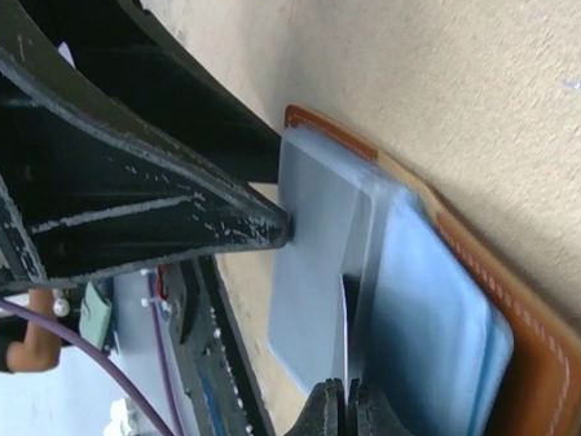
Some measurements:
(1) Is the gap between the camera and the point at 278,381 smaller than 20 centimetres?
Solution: No.
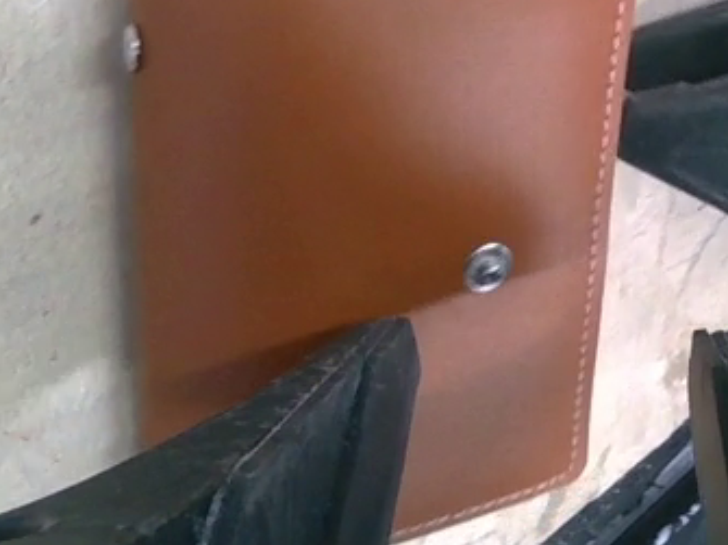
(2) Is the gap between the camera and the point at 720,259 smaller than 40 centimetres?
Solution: Yes.
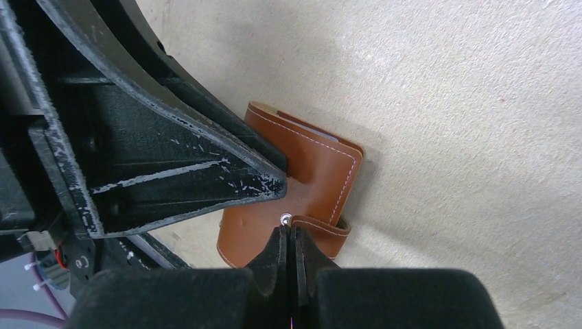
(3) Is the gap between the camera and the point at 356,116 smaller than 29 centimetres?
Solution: Yes.
